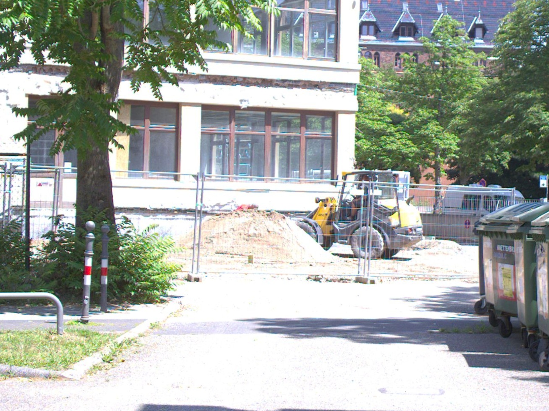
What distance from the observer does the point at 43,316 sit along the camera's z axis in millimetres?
16814

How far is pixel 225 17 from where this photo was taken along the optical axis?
15.8 m

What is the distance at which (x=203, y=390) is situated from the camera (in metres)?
10.6

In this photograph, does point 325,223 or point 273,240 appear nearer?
point 273,240

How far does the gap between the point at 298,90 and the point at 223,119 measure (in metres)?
6.34

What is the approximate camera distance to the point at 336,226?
135ft

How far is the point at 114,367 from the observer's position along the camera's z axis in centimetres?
1198

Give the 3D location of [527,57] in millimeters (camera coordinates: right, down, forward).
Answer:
(10343, -6027, 59129)

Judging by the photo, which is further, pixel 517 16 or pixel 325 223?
pixel 517 16

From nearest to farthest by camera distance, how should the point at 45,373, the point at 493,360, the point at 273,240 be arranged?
the point at 45,373 < the point at 493,360 < the point at 273,240

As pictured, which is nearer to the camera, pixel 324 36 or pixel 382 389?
pixel 382 389

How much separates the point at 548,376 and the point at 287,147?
43884 mm

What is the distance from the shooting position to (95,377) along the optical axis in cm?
1111

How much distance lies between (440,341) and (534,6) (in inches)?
1790

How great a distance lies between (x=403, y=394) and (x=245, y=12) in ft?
24.6

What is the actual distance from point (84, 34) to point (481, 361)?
6.99 m

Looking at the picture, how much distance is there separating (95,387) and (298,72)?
38869mm

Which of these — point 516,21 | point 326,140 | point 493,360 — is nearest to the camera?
point 493,360

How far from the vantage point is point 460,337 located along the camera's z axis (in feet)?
52.5

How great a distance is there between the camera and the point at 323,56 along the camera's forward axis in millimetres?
49635

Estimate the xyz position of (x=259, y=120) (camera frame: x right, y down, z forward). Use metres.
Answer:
(-0.56, -3.17, 54.22)

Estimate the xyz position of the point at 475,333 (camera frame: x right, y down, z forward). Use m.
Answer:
(2.28, 1.45, 16.43)

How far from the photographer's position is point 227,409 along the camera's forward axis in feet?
31.9
